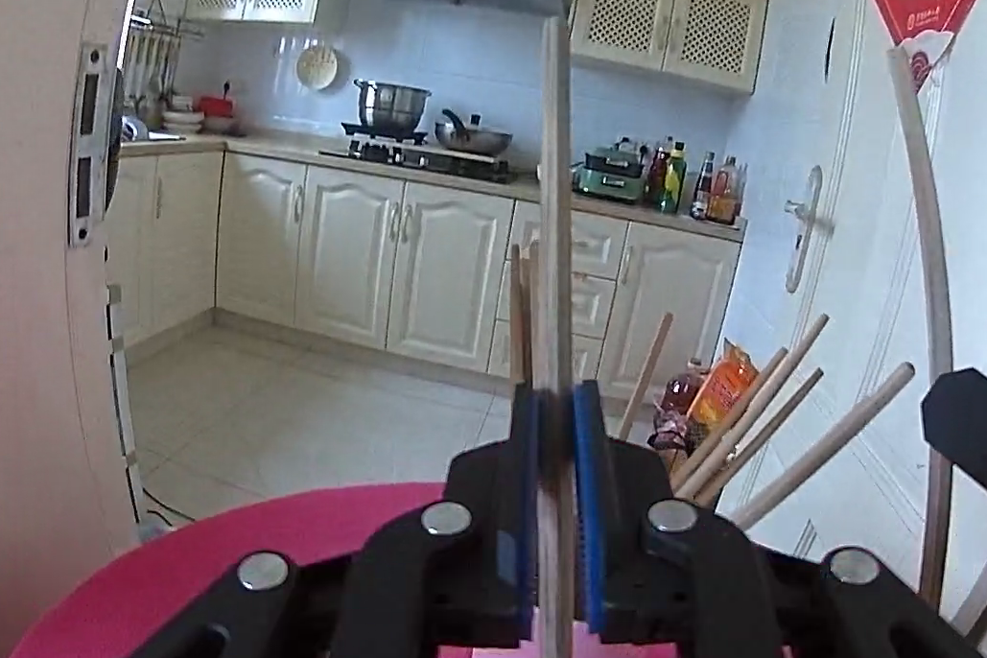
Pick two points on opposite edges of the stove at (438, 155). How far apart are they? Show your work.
Actual size ≈ 70.1 cm
Edge pixels: (349, 140), (510, 167)
Size in the image = √((510 - 349)² + (167 - 140)²) = 163 px
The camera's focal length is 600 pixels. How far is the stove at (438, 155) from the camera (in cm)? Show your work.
Distance = focal length · actual size / size in the image = 600 · 70.1 / 163 = 258.0 cm
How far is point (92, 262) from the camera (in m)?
0.339
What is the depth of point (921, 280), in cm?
67.8
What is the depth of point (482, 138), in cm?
244.0
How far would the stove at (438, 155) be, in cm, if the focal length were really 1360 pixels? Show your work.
Distance = focal length · actual size / size in the image = 1360 · 70.1 / 163 = 584.9 cm
